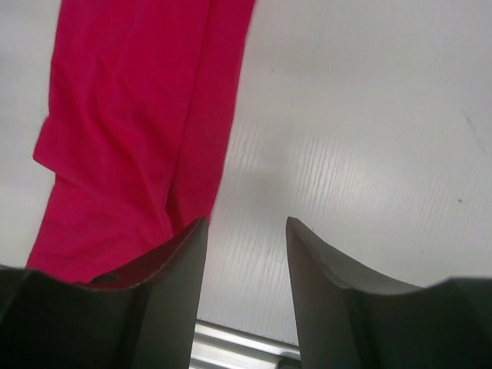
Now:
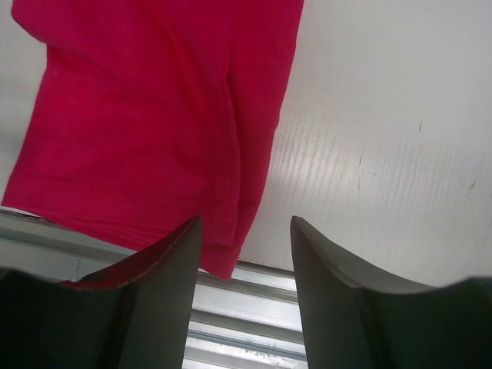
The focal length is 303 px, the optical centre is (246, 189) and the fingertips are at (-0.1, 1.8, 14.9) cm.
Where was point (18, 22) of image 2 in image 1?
[37, 161]
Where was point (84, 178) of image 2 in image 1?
[78, 257]
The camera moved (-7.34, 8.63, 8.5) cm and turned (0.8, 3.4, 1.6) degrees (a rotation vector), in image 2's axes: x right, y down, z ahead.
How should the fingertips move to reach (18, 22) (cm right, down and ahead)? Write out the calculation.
Same point in image 1: (37, 161)
Lens distortion: small
Corrected for the turn = (37, 161) rotated by (-0.8, -3.4, -1.6) degrees = (9, 170)
Parallax in y = 170 − 22 = 148 px
Pixels from centre = 170 − 189 = -19 px
Depth = (focal length × move down − pixels from centre × move ahead) ÷ parallax = (303 × 8.63 − (-19) × 8.5) ÷ 148 = (2614.89 − (-161.5)) ÷ 148 = 2776.39 ÷ 148 = 18.8 cm
Right of the camera = (x − centre x) × depth ÷ focal length = (18 − 246) × 18.8 ÷ 303 = -14.1 cm
Down from the camera = (y − centre y) × depth ÷ focal length = (22 − 189) × 18.8 ÷ 303 = -10.4 cm
Offset = (right, down, depth) − fingertips = (-14.1, -10.4, 18.8) − (-0.1, 1.8, 14.9) = (-14.0, -12.2, 3.9) cm
Would the fingertips close on that exact spot? no
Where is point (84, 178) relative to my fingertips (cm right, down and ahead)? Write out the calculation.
Same point in image 1: (78, 257)
Lens distortion: small
Corrected for the turn = (78, 257) rotated by (-0.8, -3.4, -1.6) degrees = (55, 269)
Parallax in y = 269 − 178 = 91 px
Pixels from centre = 269 − 189 = 80 px
Depth = (focal length × move down − pixels from centre × move ahead) ÷ parallax = (303 × 8.63 − 80 × 8.5) ÷ 91 = (2614.89 − 680) ÷ 91 = 1934.89 ÷ 91 = 21.3 cm
Right of the camera = (x − centre x) × depth ÷ focal length = (84 − 246) × 21.3 ÷ 303 = -11.4 cm
Down from the camera = (y − centre y) × depth ÷ focal length = (178 − 189) × 21.3 ÷ 303 = -0.8 cm
Offset = (right, down, depth) − fingertips = (-11.4, -0.8, 21.3) − (-0.1, 1.8, 14.9) = (-11.3, -2.6, 6.4) cm
Would the fingertips close on that exact spot? no
